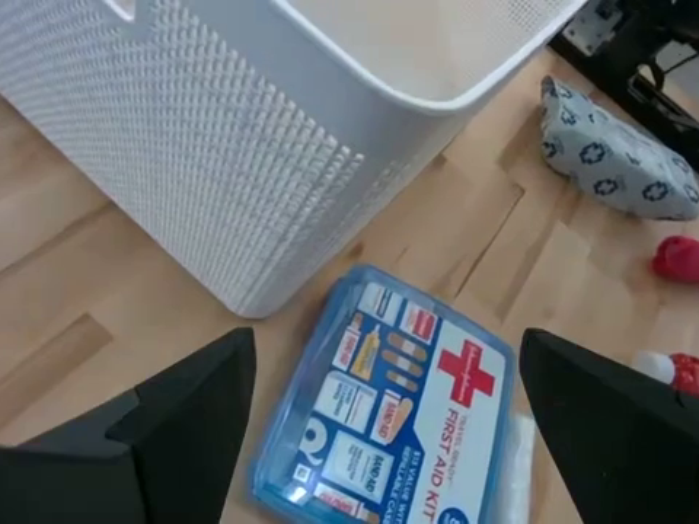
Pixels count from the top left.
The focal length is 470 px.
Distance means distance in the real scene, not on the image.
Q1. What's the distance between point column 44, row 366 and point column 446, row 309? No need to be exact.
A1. about 25 cm

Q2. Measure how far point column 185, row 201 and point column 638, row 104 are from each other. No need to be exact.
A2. about 67 cm

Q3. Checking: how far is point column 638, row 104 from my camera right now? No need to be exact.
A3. about 66 cm

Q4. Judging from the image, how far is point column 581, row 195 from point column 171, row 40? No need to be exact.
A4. about 49 cm

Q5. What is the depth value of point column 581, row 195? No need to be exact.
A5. about 54 cm

